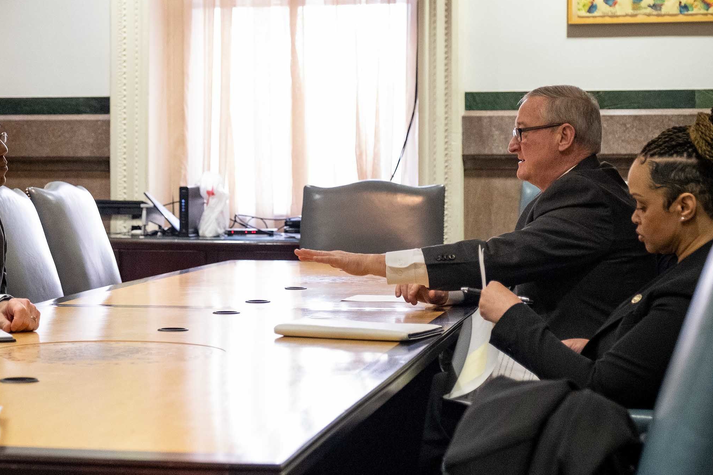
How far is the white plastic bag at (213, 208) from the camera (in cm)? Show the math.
Edge pixels: (215, 172), (213, 237)
Real span ≈ 34.2 cm
Span in the image = √((215 − 213)² + (237 − 172)²) = 65 px
Focal length ≈ 1010 px
Distance from the camera = focal length × real span / span in the image = 1010 × 34.2 / 65 = 531.4 cm
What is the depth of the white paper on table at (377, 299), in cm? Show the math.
Edge pixels: (342, 299), (404, 299)
Real span ≈ 18.5 cm
Span in the image = 404 − 342 = 62 px
Distance from the camera = focal length × real span / span in the image = 1010 × 18.5 / 62 = 301.4 cm
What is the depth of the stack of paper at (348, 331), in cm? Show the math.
Edge pixels: (275, 326), (439, 333)
Real span ≈ 35.9 cm
Span in the image = √((439 − 275)² + (333 − 326)²) = 164 px
Distance from the camera = focal length × real span / span in the image = 1010 × 35.9 / 164 = 221.1 cm
